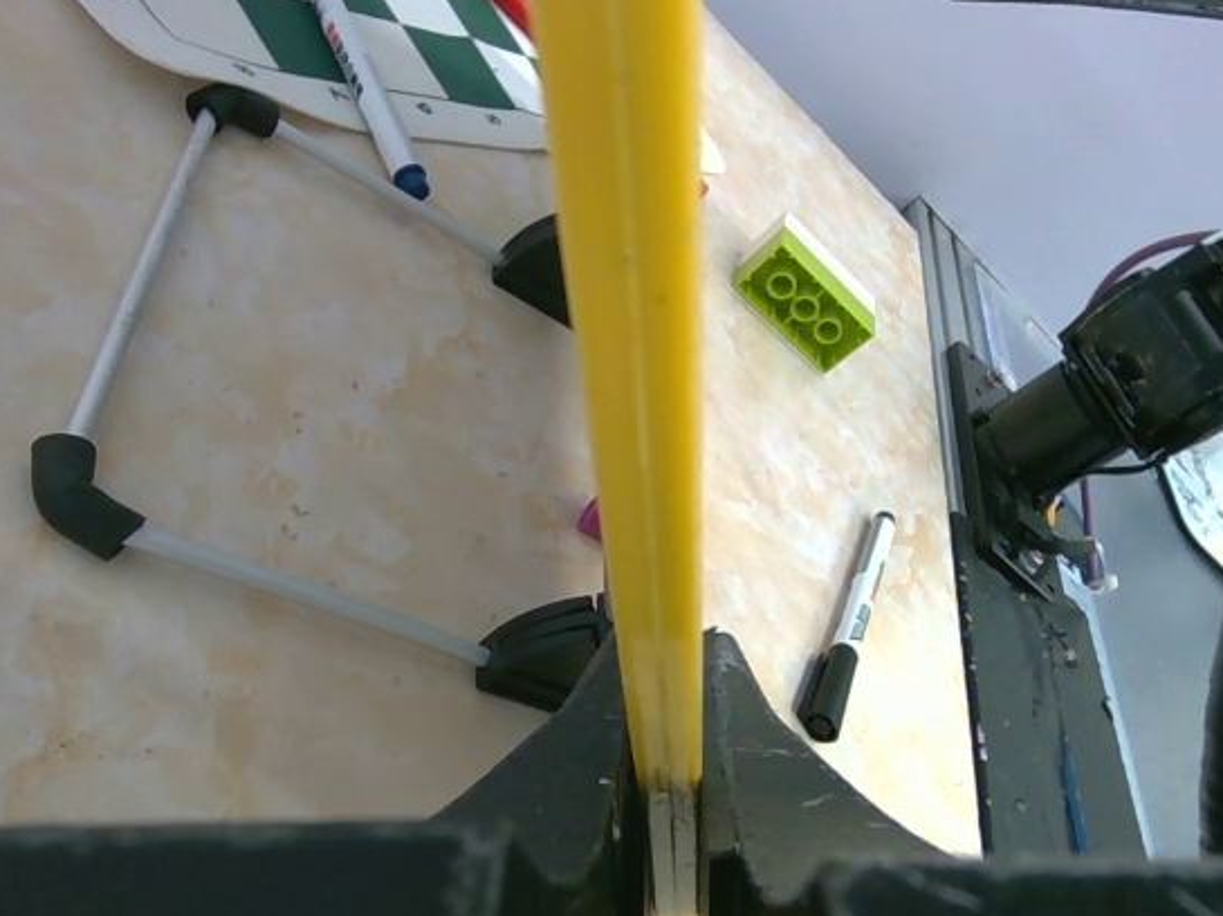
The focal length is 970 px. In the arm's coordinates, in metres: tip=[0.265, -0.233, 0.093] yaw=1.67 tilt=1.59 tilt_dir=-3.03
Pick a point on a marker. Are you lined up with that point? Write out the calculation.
Marker: at (366, 72)
Spot straight below the gripper: (405, 843)
Offset right in the image ≈ -0.071 m
Offset up in the image ≈ 0.237 m
Image right, in the arm's axes = (cos(yaw), sin(yaw)) = (cos(1.67), sin(1.67)) = (-0.099, 0.995)
Image up, in the arm's axes = (-sin(yaw), cos(yaw)) = (-0.995, -0.099)
Move = offset right · image right + offset up · image up = -0.071 · (-0.099, 0.995) + 0.237 · (-0.995, -0.099) = (-0.229, -0.094) m
New position = tip + move = (0.265, -0.233) + (-0.229, -0.094) = (0.036, -0.327) m
Length of the move = √((-0.229)² + (-0.094)²) = 0.248 m
Lined up (within 0.02 m)? 0.248 ≥ 0.02, so no
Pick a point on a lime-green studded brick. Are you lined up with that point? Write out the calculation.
Lime-green studded brick: at (797, 286)
Spot straight below the gripper: (405, 843)
Offset right in the image ≈ 0.135 m
Offset up in the image ≈ 0.309 m
Image right, in the arm's axes = (cos(yaw), sin(yaw)) = (cos(1.67), sin(1.67)) = (-0.099, 0.995)
Image up, in the arm's axes = (-sin(yaw), cos(yaw)) = (-0.995, -0.099)
Move = offset right · image right + offset up · image up = 0.135 · (-0.099, 0.995) + 0.309 · (-0.995, -0.099) = (-0.321, 0.104) m
New position = tip + move = (0.265, -0.233) + (-0.321, 0.104) = (-0.056, -0.129) m
Length of the move = √((-0.321)² + 0.104²) = 0.337 m
Lined up (within 0.02 m)? 0.337 ≥ 0.02, so no
